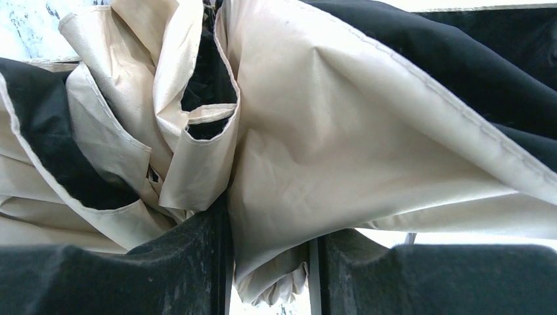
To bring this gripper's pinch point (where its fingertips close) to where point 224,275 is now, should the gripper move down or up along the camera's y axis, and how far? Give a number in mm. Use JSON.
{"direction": "down", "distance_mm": 24}

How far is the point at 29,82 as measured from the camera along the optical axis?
77mm

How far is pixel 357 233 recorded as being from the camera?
0.087 m

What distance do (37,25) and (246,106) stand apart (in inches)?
3.22

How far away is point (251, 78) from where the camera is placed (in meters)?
0.095

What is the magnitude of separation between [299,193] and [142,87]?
72 millimetres

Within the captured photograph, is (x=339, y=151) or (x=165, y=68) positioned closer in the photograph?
(x=339, y=151)

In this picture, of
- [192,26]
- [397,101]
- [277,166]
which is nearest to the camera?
[397,101]

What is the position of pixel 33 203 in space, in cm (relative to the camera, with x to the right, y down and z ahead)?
(-8.4, 1.5, 9.6)

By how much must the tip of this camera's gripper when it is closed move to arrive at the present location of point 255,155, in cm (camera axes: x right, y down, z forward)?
(-0.3, -2.0, -4.9)

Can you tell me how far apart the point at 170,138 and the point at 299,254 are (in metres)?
0.068

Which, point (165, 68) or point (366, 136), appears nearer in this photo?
point (366, 136)

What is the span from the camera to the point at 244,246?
10.9 centimetres

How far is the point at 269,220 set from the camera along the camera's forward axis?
0.312 ft

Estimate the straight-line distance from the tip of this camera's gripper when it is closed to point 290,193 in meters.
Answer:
0.060

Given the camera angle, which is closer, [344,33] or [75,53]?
[344,33]

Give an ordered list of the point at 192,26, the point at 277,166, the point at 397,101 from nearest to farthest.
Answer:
the point at 397,101 → the point at 277,166 → the point at 192,26

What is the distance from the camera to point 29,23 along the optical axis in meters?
0.100

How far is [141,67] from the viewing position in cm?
11.4

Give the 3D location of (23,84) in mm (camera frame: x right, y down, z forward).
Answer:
(-68, -20, 75)

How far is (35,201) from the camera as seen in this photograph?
0.313ft

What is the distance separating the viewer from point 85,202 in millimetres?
84

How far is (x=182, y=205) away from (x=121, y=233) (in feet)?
0.069

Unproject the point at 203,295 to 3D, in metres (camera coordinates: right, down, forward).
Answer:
(-0.021, 0.038, 0.078)

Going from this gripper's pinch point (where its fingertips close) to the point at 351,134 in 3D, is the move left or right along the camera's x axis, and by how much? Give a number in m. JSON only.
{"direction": "right", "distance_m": 0.025}

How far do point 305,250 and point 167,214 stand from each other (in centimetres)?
5.6
